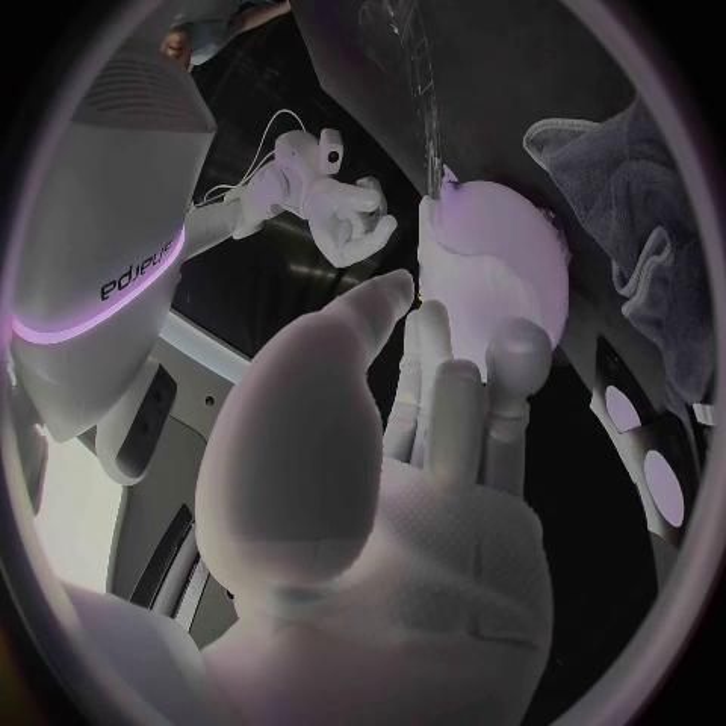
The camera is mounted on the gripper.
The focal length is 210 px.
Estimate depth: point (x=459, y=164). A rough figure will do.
21 cm
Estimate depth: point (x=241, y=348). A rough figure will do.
145 cm
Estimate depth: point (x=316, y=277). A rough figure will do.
136 cm
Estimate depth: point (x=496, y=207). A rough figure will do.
13 cm
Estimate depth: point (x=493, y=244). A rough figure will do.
13 cm
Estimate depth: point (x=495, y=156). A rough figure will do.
14 cm
